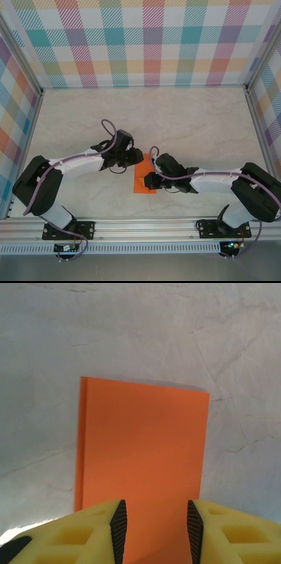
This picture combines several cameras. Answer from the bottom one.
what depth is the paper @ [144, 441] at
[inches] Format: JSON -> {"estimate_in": 6.0}
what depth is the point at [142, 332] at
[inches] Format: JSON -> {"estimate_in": 5.6}
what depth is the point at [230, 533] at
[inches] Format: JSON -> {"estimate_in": 2.7}
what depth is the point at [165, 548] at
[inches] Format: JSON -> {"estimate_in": 6.8}
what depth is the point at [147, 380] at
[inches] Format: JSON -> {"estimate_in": 5.8}
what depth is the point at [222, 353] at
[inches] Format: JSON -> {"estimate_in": 7.1}
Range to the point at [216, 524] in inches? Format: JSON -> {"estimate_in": 2.6}
